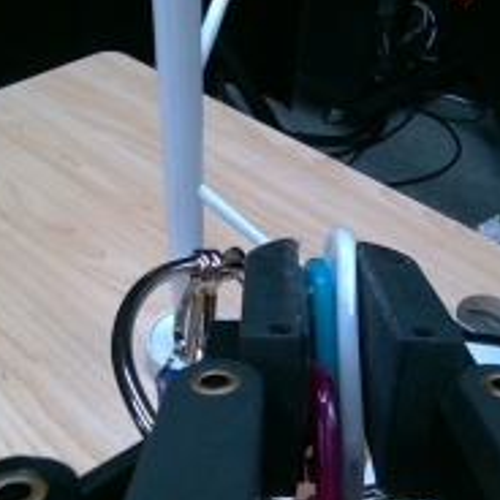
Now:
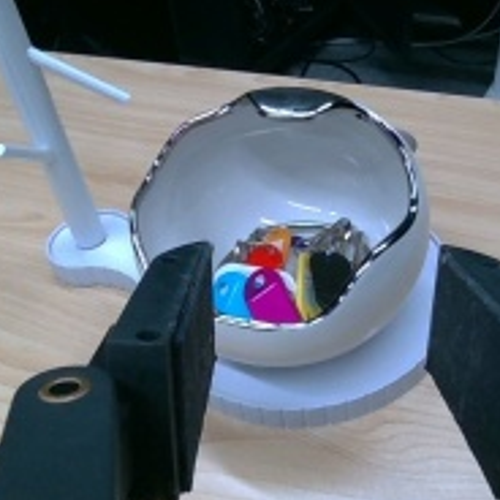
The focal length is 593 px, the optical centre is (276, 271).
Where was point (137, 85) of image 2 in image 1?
[265, 158]
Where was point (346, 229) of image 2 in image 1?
hidden
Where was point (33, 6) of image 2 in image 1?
out of view
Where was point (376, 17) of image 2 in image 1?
[496, 88]
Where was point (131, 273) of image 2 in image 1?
hidden
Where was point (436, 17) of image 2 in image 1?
out of view
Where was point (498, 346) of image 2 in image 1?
on the gripper
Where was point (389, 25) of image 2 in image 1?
out of view
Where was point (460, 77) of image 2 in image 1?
out of view
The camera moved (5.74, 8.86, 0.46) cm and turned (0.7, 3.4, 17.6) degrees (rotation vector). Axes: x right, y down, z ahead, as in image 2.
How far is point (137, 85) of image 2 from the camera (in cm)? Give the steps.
In image 1: (265, 158)
Lens distortion: small
With the camera's turn undone = (265, 158) rotated by (-0.7, -3.4, -17.6) degrees = (198, 179)
Shift in y = 179 − 85 = 94 px
Pixels from centre = 179 − 271 = -92 px
Depth = (focal length × move down − pixels from centre × move ahead) / shift = (593 × 8.86 − (-92) × 0.46) / 94 = (5253.98 − (-42.32)) / 94 = 5296.3 / 94 = 56.3 cm
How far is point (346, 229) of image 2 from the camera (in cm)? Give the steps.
In image 1: hidden, so can't triangulate
Estimated depth ≈ 32.0 cm
